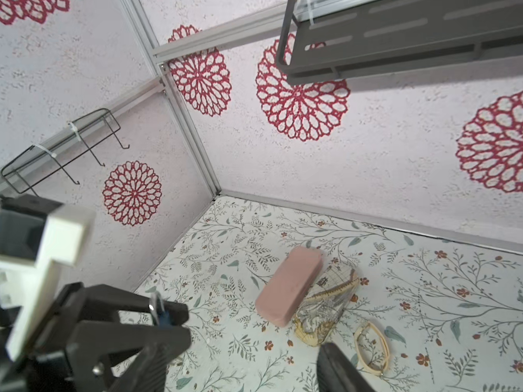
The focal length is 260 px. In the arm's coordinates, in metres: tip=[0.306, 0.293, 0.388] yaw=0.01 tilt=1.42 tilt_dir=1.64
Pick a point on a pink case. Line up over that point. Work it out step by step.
Pink case: at (284, 291)
Spot straight below the gripper: below the picture
Error right in the picture ≈ -0.030 m
Error up in the picture ≈ 0.274 m
Picture right, in the arm's axes = (cos(yaw), sin(yaw)) = (cos(0.01), sin(0.01)) = (1.000, 0.010)
Picture up, in the arm's axes = (-sin(yaw), cos(yaw)) = (-0.010, 1.000)
Move = error right × picture right + error up × picture up = -0.030 × (1.000, 0.010) + 0.274 × (-0.010, 1.000) = (-0.033, 0.274) m
Goal = tip + move = (0.306, 0.293) + (-0.033, 0.274) = (0.273, 0.567) m
Distance to move = √((-0.033)² + 0.274²) = 0.276 m
Already lined up (within 0.02 m)? 0.276 ≥ 0.02, so no
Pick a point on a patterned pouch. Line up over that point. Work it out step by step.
Patterned pouch: at (317, 316)
Spot straight below the gripper: below the picture
Error right in the picture ≈ 0.020 m
Error up in the picture ≈ 0.213 m
Picture right, in the arm's axes = (cos(yaw), sin(yaw)) = (cos(0.01), sin(0.01)) = (1.000, 0.010)
Picture up, in the arm's axes = (-sin(yaw), cos(yaw)) = (-0.010, 1.000)
Move = error right × picture right + error up × picture up = 0.020 × (1.000, 0.010) + 0.213 × (-0.010, 1.000) = (0.018, 0.213) m
Goal = tip + move = (0.306, 0.293) + (0.018, 0.213) = (0.324, 0.506) m
Distance to move = √(0.018² + 0.213²) = 0.214 m
Already lined up (within 0.02 m)? 0.214 ≥ 0.02, so no
